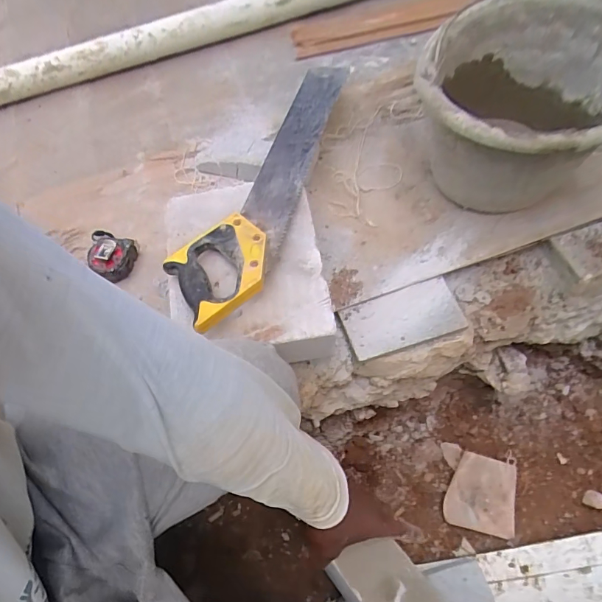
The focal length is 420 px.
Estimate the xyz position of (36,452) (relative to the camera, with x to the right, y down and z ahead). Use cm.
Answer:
(-25.2, 14.4, 35.4)

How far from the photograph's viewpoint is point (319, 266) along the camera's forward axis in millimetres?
549

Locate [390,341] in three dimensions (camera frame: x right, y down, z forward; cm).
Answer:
(11.3, 6.0, 58.4)

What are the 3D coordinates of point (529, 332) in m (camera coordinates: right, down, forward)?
(0.315, 0.054, 0.659)

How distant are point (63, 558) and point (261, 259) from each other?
1.246 ft

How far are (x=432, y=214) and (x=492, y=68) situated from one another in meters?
0.20

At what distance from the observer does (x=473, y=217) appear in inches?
26.30

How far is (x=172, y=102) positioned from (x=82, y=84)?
0.21 metres

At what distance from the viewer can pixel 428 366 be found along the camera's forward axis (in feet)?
1.99

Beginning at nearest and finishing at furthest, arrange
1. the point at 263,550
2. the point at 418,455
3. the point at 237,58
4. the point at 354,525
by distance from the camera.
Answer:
the point at 354,525 → the point at 263,550 → the point at 418,455 → the point at 237,58

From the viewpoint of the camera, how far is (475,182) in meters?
0.60

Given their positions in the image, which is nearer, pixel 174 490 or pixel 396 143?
pixel 174 490

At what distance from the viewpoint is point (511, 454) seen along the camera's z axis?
74.5 cm

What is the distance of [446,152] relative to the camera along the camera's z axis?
0.61 meters

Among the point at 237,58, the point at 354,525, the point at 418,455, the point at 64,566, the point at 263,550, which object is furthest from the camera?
the point at 237,58

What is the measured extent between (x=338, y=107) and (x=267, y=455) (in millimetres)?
655

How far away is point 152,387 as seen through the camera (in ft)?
0.75

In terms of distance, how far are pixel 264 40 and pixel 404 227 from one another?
1.815ft

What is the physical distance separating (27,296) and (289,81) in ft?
2.65

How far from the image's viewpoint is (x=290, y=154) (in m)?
0.66

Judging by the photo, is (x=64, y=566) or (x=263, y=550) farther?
(x=263, y=550)

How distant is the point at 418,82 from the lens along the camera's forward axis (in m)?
0.59

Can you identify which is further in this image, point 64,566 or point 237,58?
point 237,58
